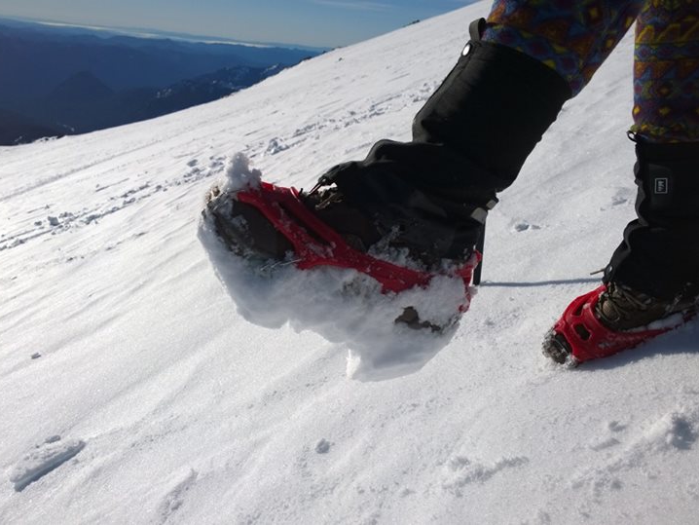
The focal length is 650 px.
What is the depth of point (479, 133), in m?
0.585
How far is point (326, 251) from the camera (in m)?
0.635
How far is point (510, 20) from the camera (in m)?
0.582
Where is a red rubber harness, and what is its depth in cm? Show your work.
Location: (332, 243)
Endpoints: (237, 198), (468, 303)
Apparent size = √((468 - 237)² + (303 - 198)²) = 254 px
Physical size ≈ 25.0 cm
Depth = focal length × physical size / apparent size = 650 × 25.0 / 254 = 64.0 cm
